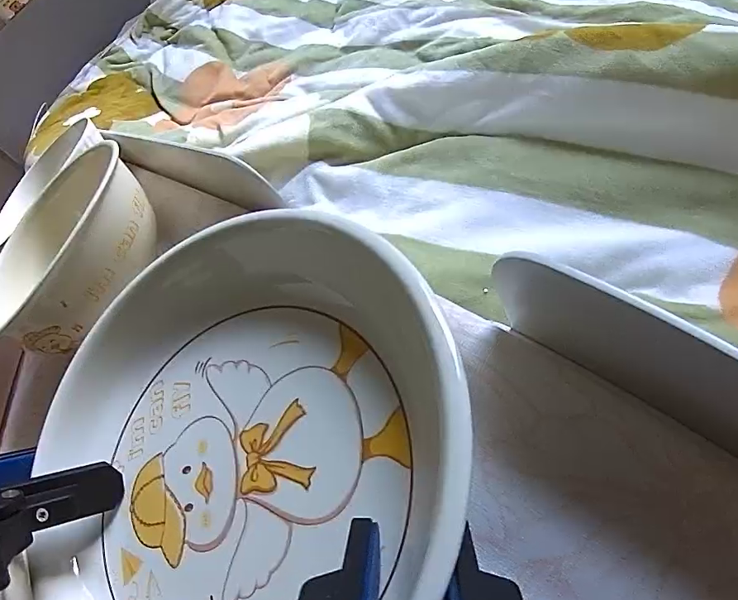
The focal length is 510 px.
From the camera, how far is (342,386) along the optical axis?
147 mm

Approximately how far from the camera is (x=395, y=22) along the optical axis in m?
0.665

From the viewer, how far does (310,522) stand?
13.0 centimetres

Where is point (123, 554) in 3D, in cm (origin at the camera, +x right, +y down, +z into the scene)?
(-9.1, 8.6, 15.1)

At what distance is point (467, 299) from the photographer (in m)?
0.369

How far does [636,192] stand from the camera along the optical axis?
35.0 centimetres

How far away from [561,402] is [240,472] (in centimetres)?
9.8

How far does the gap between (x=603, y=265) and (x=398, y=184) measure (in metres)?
0.204

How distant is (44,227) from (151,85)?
2.490 feet

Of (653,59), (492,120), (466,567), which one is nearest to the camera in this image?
(466,567)

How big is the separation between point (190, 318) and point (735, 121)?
15.43 inches

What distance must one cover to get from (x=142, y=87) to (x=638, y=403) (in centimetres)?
103.0

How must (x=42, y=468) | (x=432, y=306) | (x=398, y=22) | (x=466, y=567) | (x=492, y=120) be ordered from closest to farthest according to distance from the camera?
(x=466, y=567) < (x=432, y=306) < (x=42, y=468) < (x=492, y=120) < (x=398, y=22)

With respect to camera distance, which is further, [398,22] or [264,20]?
[264,20]

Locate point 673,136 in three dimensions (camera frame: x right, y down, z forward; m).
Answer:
(0.231, -0.142, 0.334)

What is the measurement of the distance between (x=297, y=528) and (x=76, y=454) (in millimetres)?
107

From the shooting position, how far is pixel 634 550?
9.2cm

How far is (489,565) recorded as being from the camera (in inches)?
4.19

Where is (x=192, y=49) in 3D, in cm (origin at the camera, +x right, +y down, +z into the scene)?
(-33.9, -50.1, 86.1)

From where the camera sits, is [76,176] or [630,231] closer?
[76,176]

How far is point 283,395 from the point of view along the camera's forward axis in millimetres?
156

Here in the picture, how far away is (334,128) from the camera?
51.8cm

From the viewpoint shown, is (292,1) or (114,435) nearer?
(114,435)
